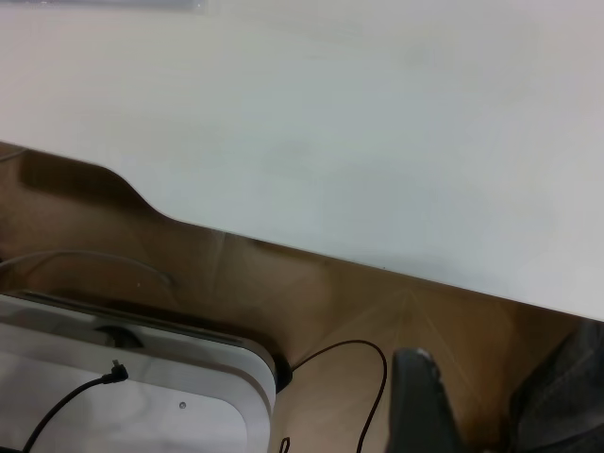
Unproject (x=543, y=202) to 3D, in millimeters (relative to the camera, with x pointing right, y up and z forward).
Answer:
(176, 21, 415)

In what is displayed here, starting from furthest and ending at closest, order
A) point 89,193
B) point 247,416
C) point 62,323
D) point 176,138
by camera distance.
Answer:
point 89,193, point 62,323, point 247,416, point 176,138

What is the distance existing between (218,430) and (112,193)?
0.697 metres

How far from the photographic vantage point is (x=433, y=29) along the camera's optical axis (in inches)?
16.32

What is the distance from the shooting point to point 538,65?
0.415 m

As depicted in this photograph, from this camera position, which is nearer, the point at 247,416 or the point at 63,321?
the point at 247,416

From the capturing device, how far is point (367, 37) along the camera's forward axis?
16.30 inches

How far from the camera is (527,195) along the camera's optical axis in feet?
1.360

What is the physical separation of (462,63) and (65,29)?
0.932 ft

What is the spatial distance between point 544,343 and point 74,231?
3.438ft

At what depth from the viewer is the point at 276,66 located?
1.356ft

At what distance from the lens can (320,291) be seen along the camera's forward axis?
1.251 metres

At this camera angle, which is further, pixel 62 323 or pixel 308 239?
pixel 62 323

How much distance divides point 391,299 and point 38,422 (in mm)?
768

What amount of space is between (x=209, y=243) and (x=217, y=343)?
0.367m

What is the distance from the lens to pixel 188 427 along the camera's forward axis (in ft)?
2.294

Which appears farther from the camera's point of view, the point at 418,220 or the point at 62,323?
the point at 62,323

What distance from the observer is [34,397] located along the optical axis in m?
0.694

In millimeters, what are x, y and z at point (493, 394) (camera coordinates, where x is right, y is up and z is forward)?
(433, -360, 1278)

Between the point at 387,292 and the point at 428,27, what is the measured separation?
0.892 metres

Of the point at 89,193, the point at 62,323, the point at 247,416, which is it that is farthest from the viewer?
the point at 89,193

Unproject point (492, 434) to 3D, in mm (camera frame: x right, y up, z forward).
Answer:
(431, -449, 1279)

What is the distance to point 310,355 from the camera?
4.123ft
